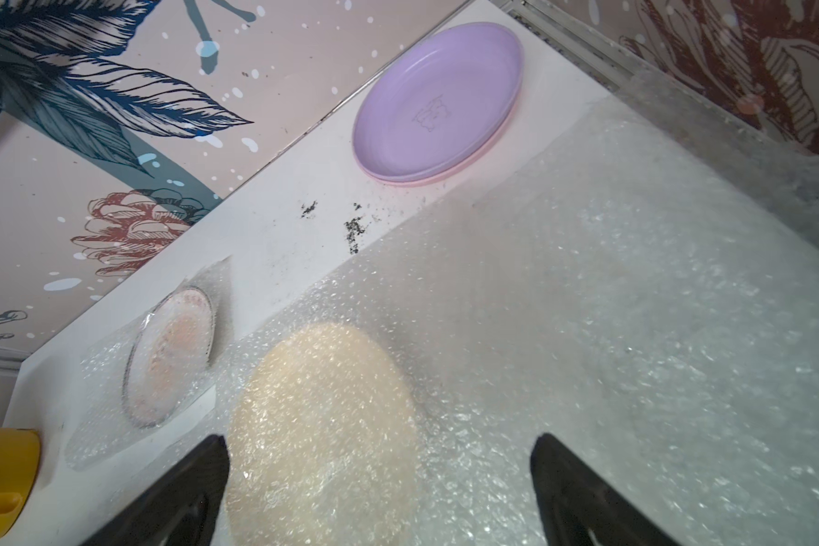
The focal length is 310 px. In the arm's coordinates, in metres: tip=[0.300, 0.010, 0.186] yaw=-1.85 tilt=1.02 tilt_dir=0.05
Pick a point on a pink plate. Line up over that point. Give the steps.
Pink plate: at (418, 180)
Where the gripper would land: (489, 449)
Error right in the image: about -0.031 m
Error up in the image: about 0.232 m
Image right, in the arm's axes = (cos(yaw), sin(yaw)) = (cos(-1.85), sin(-1.85)) = (-0.276, -0.961)
Image up, in the arm's axes = (-sin(yaw), cos(yaw)) = (0.961, -0.276)
Move = error right * image right + error up * image up = -0.031 * (-0.276, -0.961) + 0.232 * (0.961, -0.276) = (0.232, -0.034) m
Goal = tip + move = (0.300, 0.010) + (0.232, -0.034) = (0.532, -0.024) m
Length of the move = sqrt(0.232^2 + (-0.034)^2) = 0.234 m
Lined up before the move (within 0.02 m)? 0.234 >= 0.02, so no
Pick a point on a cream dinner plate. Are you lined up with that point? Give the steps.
Cream dinner plate: at (323, 440)
Where the gripper would land: (489, 449)
Error right in the image: about -0.149 m
Error up in the image: about 0.005 m
Image right, in the arm's axes = (cos(yaw), sin(yaw)) = (cos(-1.85), sin(-1.85)) = (-0.276, -0.961)
Image up, in the arm's axes = (-sin(yaw), cos(yaw)) = (0.961, -0.276)
Move = error right * image right + error up * image up = -0.149 * (-0.276, -0.961) + 0.005 * (0.961, -0.276) = (0.046, 0.142) m
Goal = tip + move = (0.300, 0.010) + (0.046, 0.142) = (0.346, 0.152) m
Length of the move = sqrt(0.046^2 + 0.142^2) = 0.149 m
Lined up (within 0.02 m)? 0.149 >= 0.02, so no
